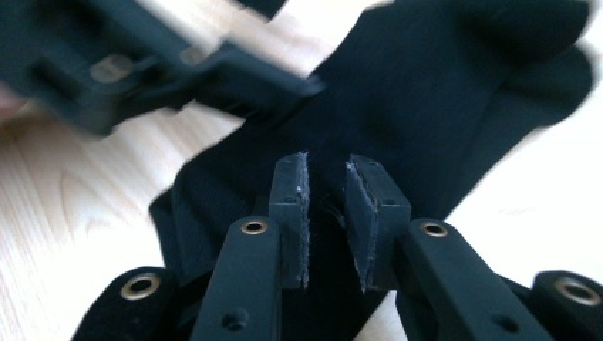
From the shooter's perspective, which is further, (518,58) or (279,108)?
(518,58)

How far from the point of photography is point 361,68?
139 mm

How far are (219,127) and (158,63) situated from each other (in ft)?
0.222

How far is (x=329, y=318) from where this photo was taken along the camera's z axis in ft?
0.294

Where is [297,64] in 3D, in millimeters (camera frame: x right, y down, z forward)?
(-2, -54, 158)

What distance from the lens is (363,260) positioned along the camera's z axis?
7.7 centimetres

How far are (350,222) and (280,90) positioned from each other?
46 mm

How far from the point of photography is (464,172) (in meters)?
0.116

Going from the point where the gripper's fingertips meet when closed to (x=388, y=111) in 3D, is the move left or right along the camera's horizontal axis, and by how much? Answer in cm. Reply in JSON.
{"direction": "right", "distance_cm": 2.6}

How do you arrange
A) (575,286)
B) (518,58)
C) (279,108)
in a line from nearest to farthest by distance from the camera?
(575,286) → (279,108) → (518,58)

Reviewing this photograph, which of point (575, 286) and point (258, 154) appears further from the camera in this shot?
point (258, 154)

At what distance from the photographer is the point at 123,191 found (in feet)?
0.431

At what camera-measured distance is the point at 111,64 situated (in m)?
0.073

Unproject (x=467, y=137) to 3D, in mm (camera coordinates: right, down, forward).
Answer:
(63, -13, 117)

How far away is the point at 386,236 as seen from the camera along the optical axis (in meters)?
0.071

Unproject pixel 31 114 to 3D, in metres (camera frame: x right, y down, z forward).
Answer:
(-0.137, -0.028, 0.156)

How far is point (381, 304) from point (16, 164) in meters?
0.170

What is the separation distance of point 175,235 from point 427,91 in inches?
4.36

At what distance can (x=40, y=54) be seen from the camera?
6.7cm

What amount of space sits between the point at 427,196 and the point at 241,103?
0.068 metres

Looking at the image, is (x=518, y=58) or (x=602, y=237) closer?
(x=602, y=237)

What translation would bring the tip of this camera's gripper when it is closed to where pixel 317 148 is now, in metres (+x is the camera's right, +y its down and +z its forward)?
(-0.002, -0.015, 0.006)

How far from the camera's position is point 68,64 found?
0.068 m

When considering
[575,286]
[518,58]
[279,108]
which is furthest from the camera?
[518,58]

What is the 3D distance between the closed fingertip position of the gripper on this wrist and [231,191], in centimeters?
3.5

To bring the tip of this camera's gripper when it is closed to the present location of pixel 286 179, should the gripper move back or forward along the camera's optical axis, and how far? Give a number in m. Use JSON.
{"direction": "back", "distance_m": 0.030}

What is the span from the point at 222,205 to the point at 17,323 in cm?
8.3
